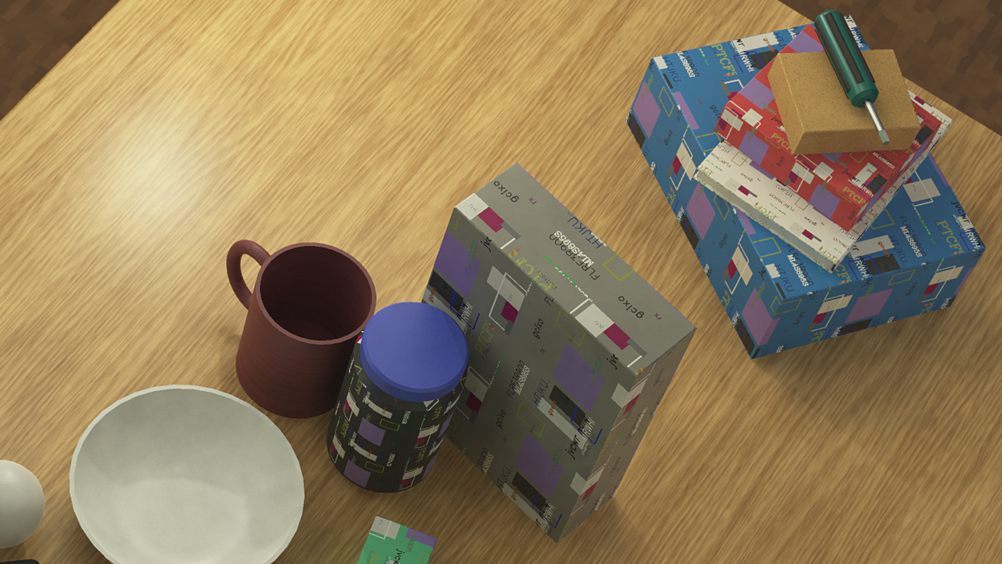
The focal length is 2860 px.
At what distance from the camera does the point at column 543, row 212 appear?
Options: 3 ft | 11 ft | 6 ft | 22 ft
6 ft
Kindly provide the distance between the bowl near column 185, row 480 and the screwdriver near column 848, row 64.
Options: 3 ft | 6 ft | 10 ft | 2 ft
2 ft
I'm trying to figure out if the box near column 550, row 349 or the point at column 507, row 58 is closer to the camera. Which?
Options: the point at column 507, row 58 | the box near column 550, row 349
the box near column 550, row 349
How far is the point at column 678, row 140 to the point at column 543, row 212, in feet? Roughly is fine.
1 ft
